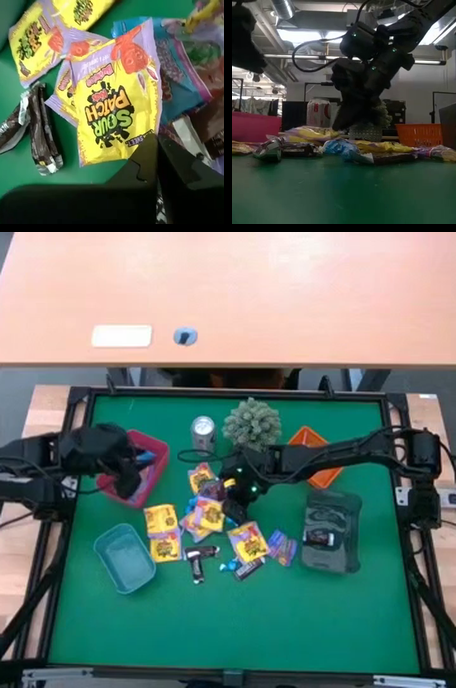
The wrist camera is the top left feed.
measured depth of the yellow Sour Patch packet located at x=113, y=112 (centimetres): 12.5
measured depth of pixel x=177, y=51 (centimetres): 12.2
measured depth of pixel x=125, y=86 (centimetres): 12.1
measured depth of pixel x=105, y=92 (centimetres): 13.0
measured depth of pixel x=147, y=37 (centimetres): 11.7
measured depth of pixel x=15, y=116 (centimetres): 20.0
